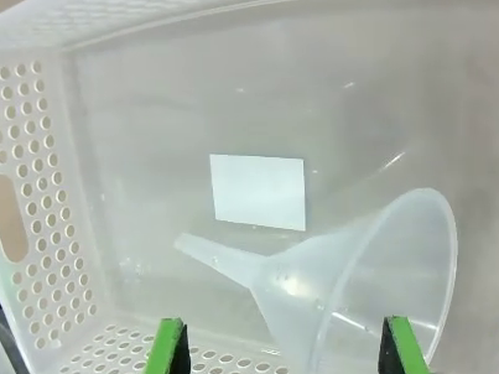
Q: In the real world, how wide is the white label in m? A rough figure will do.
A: Roughly 0.04 m.
